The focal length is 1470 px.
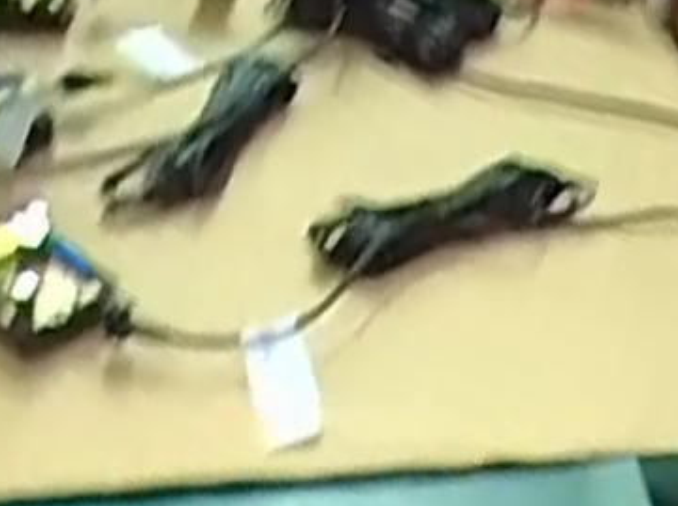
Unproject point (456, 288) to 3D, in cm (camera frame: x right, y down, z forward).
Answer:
(4.6, 1.4, 57.1)

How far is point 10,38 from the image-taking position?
2.270 feet

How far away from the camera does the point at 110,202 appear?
0.567 meters

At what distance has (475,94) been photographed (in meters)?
0.638

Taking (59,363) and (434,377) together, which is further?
(434,377)

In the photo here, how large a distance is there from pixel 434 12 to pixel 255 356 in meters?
0.230

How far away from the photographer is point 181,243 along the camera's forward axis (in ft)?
1.819

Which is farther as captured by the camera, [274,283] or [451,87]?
[451,87]

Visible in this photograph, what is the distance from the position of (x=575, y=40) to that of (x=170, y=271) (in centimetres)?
23.8

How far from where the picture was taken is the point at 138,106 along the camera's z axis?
0.657 meters

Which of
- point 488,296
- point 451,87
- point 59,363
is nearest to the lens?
point 59,363

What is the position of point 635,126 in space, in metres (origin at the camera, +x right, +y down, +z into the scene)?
(0.124, -0.053, 0.613)

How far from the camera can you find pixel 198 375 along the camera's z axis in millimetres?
482

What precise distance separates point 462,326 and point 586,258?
0.199ft

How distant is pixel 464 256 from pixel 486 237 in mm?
12

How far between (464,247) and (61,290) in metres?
0.150

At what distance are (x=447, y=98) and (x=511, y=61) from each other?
48 millimetres

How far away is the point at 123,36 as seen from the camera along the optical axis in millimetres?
672

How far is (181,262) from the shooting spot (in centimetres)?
55.2

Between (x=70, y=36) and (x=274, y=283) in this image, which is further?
(x=70, y=36)

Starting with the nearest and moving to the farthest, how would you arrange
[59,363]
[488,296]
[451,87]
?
[59,363], [488,296], [451,87]

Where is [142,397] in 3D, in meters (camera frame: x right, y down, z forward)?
(-0.064, 0.048, 0.485)

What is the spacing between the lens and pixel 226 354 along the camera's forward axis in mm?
481
